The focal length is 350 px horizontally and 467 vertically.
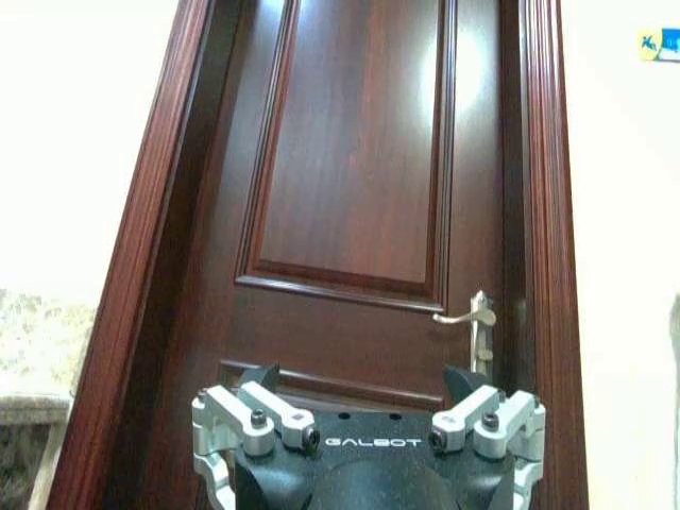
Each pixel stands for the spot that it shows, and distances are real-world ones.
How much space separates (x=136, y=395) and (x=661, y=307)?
0.912 m

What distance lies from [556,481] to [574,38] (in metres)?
0.649

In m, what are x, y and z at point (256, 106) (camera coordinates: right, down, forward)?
(-0.217, -0.280, 0.844)

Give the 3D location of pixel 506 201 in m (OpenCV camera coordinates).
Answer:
(0.342, -0.093, 0.735)

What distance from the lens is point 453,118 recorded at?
80.1cm

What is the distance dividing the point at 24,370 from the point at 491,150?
95.8 cm

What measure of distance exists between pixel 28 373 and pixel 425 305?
0.723 meters

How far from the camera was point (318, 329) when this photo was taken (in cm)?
70.8

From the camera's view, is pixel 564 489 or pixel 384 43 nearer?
pixel 564 489

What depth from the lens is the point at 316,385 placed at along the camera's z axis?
0.682 metres

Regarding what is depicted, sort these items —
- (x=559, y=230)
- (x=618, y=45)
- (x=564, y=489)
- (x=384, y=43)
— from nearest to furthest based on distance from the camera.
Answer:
(x=564, y=489)
(x=559, y=230)
(x=618, y=45)
(x=384, y=43)

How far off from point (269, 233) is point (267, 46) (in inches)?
15.21

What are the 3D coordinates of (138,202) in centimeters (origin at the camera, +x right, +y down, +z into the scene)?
(-41.1, -8.5, 68.4)

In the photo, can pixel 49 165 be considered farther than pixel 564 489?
Yes

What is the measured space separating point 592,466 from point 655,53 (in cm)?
62.0

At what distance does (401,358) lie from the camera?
68.2cm

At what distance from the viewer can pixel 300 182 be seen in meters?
0.789

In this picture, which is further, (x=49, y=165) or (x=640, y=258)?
(x=49, y=165)

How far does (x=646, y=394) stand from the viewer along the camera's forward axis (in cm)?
53.0

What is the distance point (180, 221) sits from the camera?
734 millimetres

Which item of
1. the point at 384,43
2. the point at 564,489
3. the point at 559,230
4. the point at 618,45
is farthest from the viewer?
the point at 384,43

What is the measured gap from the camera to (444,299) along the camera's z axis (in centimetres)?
70.5

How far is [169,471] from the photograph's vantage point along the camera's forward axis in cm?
65.8
